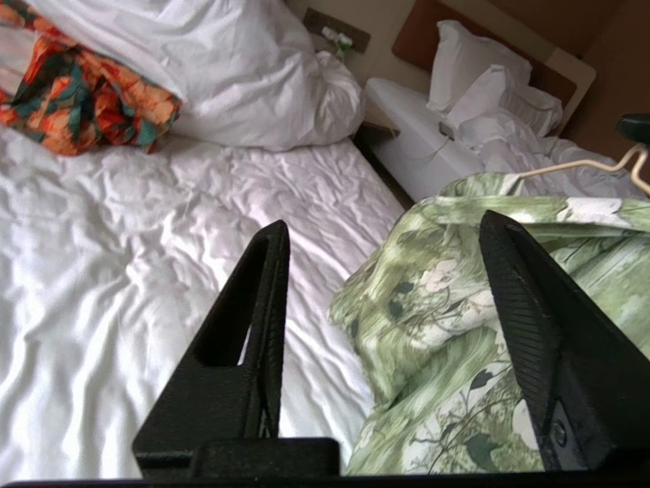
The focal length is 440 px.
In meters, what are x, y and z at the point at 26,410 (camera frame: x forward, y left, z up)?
(0.411, 0.277, -0.155)

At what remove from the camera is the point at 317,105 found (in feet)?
3.54

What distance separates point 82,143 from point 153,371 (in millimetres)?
437

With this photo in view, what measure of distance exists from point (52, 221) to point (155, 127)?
0.26 m

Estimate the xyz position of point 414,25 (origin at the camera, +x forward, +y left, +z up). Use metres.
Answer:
(2.049, -0.422, 1.037)

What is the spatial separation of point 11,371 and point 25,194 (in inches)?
11.37

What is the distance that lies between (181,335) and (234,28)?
0.64 meters

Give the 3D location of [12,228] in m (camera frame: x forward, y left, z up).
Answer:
(0.565, 0.396, 0.020)

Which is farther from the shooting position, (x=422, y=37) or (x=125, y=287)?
(x=422, y=37)

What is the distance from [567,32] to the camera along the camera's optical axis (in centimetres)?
245.1

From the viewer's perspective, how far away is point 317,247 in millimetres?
814

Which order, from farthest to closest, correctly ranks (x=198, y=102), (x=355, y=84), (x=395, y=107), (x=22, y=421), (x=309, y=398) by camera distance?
(x=395, y=107) → (x=355, y=84) → (x=198, y=102) → (x=309, y=398) → (x=22, y=421)

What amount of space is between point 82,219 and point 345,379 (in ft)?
1.42

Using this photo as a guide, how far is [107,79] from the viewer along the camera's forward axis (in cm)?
75.9

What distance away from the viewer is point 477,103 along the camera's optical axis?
194.4 cm

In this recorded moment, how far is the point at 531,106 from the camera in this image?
82.62 inches

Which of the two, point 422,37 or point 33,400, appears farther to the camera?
point 422,37

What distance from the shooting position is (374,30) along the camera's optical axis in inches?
78.78

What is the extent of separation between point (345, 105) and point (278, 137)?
0.28 meters

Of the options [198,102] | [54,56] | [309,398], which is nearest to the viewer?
[309,398]

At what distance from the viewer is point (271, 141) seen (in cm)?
100.6

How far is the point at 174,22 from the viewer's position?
2.772 feet

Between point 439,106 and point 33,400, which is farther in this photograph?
point 439,106
